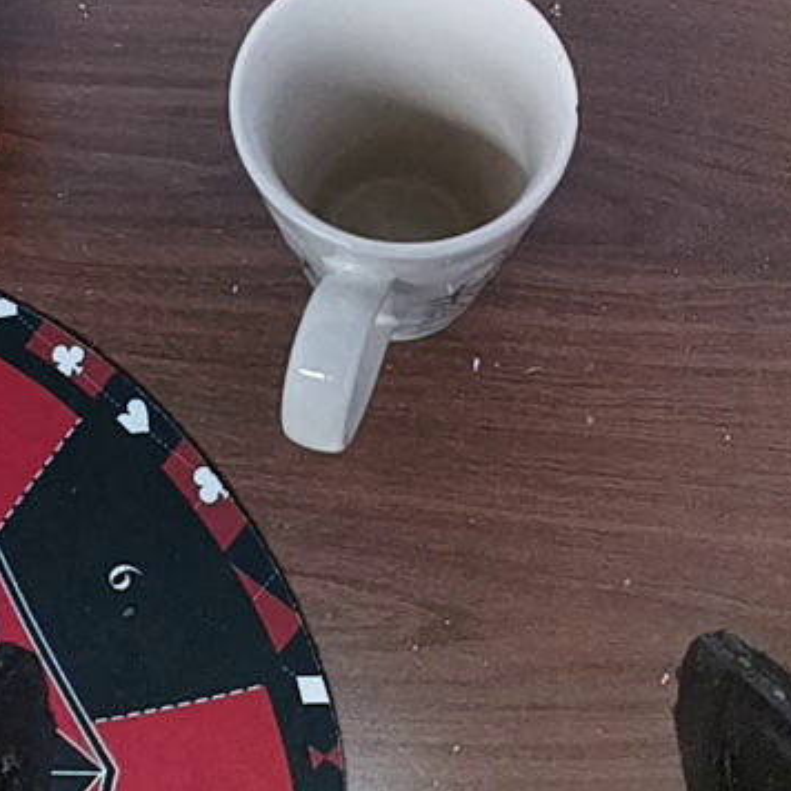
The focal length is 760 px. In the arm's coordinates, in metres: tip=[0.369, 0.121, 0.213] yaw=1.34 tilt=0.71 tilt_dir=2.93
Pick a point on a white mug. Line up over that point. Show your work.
White mug: pixel (403, 94)
Where the gripper would land: (373, 578)
Error right in the image ≈ 0.014 m
Error up in the image ≈ 0.168 m
Image right, in the arm's axes = (cos(yaw), sin(yaw)) = (cos(1.34), sin(1.34)) = (0.229, 0.973)
Image up, in the arm's axes = (-sin(yaw), cos(yaw)) = (-0.973, 0.229)
Move = error right × image right + error up × image up = 0.014 × (0.229, 0.973) + 0.168 × (-0.973, 0.229) = (-0.160, 0.052) m
New position = tip + move = (0.369, 0.121) + (-0.160, 0.052) = (0.209, 0.173) m
Distance to move = √((-0.160)² + 0.052²) = 0.168 m
Lined up to begin with (within 0.02 m)? 0.168 ≥ 0.02, so no
